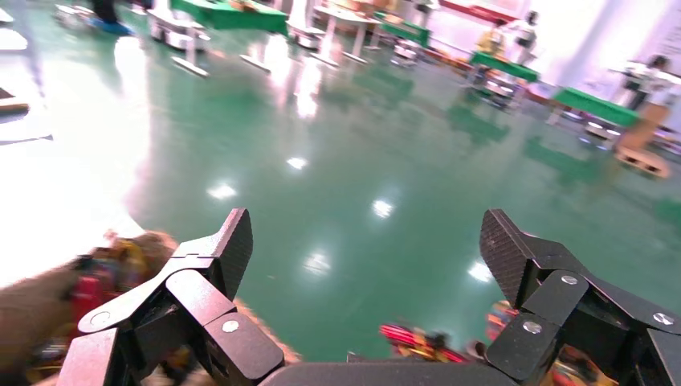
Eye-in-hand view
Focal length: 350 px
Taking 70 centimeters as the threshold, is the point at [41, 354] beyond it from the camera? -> no
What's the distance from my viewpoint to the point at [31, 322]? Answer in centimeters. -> Approximately 36 centimeters.
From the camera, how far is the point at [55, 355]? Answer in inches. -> It's 15 inches away.
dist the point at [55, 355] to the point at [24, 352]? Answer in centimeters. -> Roughly 3 centimeters.
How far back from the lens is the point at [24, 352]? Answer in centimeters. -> The point at [24, 352] sits about 37 centimeters away.
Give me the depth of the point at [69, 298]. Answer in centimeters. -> Approximately 38 centimeters.
